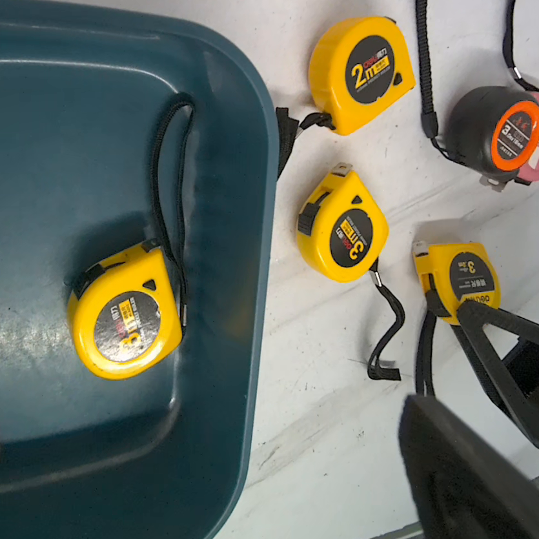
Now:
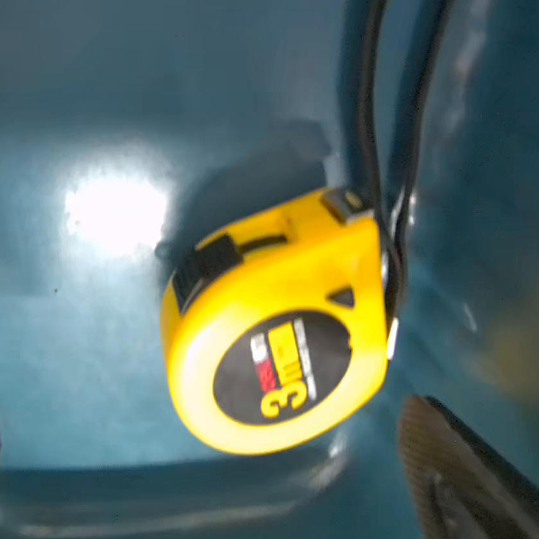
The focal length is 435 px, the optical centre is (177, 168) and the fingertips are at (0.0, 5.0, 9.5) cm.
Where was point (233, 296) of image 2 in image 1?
[101, 288]
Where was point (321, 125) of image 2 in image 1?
[141, 213]
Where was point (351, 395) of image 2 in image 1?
[163, 337]
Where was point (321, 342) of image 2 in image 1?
[143, 308]
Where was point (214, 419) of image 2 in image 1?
[98, 354]
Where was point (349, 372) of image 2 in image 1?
[160, 324]
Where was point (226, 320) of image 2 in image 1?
[98, 300]
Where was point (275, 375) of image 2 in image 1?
[124, 327]
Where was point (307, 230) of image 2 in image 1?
[132, 256]
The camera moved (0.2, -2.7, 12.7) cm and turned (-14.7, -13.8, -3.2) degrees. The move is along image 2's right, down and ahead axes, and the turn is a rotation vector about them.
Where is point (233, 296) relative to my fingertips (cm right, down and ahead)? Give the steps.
Same point in image 1: (101, 288)
Lens distortion: small
With the camera's turn undone = (101, 288) rotated by (14.7, 13.8, 3.2) degrees = (205, 171)
Disparity in y = 171 − 296 = -125 px
Pixels from centre = 171 − 168 = 3 px
Depth = (focal length × move down − pixels from centre × move ahead) / disparity = (435 × (-2.7) − 3 × 12.7) / (-125) = (-1174.5 − 38.1) / (-125) = -1212.6 / (-125) = 9.7 cm
Right of the camera ≈ 1.3 cm
Down from the camera ≈ 2.7 cm
From the fingertips = (right, down, depth) − fingertips = (1.3, 2.7, 9.7) − (0.0, 5.0, 9.5) = (1.3, -2.3, 0.2) cm
Between the fingers? no
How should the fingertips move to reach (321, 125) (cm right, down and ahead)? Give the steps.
Same point in image 1: (141, 213)
Lens distortion: small
With the camera's turn undone = (141, 213) rotated by (14.7, 13.8, 3.2) degrees = (248, 101)
Disparity in x = 248 − 321 = -73 px
Pixels from centre = 248 − 177 = 71 px
Depth = (focal length × move right − pixels from centre × move ahead) / disparity = (435 × 0.2 − 71 × 12.7) / (-73) = (87 − 901.7) / (-73) = -814.7 / (-73) = 11.2 cm
Right of the camera = (x − centre x) × depth / focal length = (321 − 177) × 11.2 / 435 = 3.7 cm
Down from the camera = (y − centre y) × depth / focal length = (125 − 168) × 11.2 / 435 = -1.1 cm
From the fingertips = (right, down, depth) − fingertips = (3.7, -1.1, 11.2) − (0.0, 5.0, 9.5) = (3.7, -6.1, 1.7) cm
Between the fingers? no
